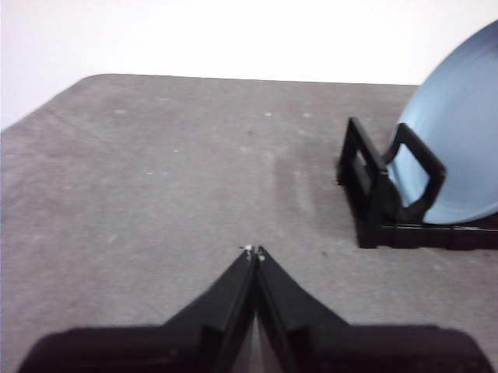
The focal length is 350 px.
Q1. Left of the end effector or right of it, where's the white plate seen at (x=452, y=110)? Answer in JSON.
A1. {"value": "right"}

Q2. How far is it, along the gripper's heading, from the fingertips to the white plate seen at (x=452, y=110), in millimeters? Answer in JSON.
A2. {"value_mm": 259}

